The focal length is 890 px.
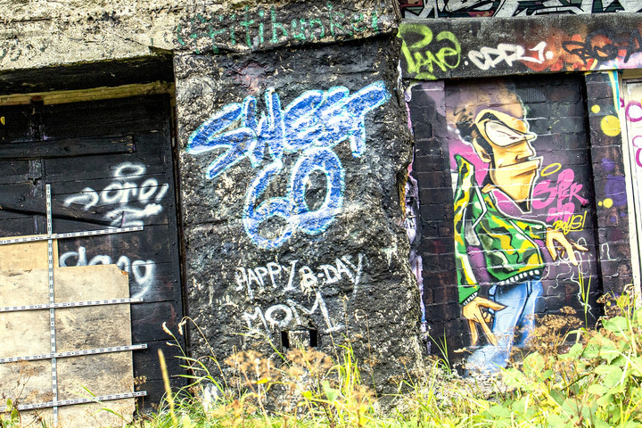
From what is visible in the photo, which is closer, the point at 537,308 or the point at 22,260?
the point at 22,260

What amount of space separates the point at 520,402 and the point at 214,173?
1.76 metres

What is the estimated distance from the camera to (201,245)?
421 cm

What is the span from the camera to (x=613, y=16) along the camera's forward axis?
6.08 metres

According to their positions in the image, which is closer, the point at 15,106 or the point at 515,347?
the point at 15,106

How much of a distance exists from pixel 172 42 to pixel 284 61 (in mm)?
553

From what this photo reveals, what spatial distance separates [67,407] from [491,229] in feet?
9.67

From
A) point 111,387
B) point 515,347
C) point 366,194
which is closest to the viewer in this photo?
point 366,194

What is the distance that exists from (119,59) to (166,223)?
3.54 feet

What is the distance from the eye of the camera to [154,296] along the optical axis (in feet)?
16.4

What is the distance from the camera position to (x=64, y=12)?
4.32 metres

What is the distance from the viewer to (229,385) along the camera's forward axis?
4137 millimetres

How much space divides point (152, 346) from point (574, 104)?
330cm

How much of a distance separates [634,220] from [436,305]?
4.85 feet

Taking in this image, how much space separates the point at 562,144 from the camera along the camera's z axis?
6127 millimetres

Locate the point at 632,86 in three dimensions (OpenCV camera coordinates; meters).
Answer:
(2.18, -0.90, 6.17)

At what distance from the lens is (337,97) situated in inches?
167

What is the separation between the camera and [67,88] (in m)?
4.92

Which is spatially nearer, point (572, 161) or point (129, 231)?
point (129, 231)

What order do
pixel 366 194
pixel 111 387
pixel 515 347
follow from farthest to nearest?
1. pixel 515 347
2. pixel 111 387
3. pixel 366 194

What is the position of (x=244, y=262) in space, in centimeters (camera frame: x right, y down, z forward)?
(-36, 22, 419)

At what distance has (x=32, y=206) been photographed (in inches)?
197

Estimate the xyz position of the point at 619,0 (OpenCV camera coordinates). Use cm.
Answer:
(262, -188, 773)
